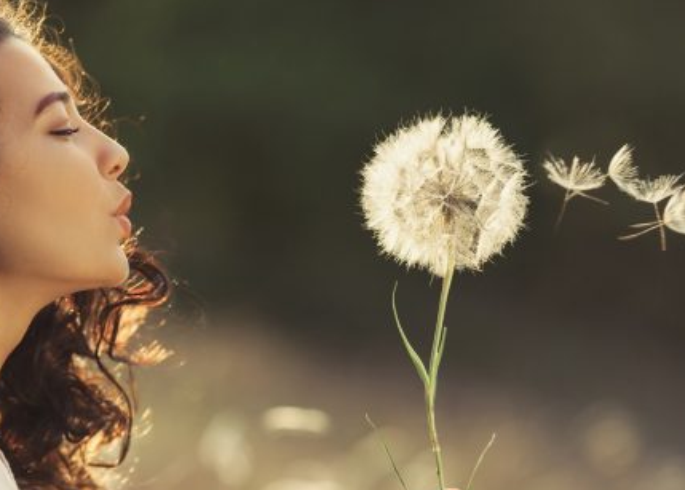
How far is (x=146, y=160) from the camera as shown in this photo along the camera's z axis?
1389 cm

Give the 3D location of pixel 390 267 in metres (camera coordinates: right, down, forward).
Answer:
(0.48, 0.23, 13.90)

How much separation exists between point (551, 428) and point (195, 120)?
5.88 meters

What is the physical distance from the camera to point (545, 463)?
24.5 feet

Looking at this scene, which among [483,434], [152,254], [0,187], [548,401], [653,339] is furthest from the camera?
[653,339]

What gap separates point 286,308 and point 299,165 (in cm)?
168

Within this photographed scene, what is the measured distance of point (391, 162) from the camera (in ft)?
7.98

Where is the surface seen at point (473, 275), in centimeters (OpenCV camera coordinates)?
(128, 30, 1340)

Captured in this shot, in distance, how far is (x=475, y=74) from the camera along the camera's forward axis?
46.7ft

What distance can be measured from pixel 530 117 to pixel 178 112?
3.54 m

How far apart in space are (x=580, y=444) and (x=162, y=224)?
5.89 meters

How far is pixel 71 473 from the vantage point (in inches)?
112

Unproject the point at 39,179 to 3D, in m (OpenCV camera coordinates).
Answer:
(-0.50, -0.11, 2.23)

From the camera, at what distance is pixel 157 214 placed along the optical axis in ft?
43.8

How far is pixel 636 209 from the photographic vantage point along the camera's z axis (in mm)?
13619

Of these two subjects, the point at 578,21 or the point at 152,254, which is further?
the point at 578,21

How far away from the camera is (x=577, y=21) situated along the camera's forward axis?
46.4 feet

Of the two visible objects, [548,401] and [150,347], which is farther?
[548,401]

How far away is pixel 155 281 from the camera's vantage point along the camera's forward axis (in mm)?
2910

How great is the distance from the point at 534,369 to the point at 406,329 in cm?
132

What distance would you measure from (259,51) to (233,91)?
1.77 feet

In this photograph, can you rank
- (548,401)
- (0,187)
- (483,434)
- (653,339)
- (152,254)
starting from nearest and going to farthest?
(0,187), (152,254), (483,434), (548,401), (653,339)

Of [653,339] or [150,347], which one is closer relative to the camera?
[150,347]
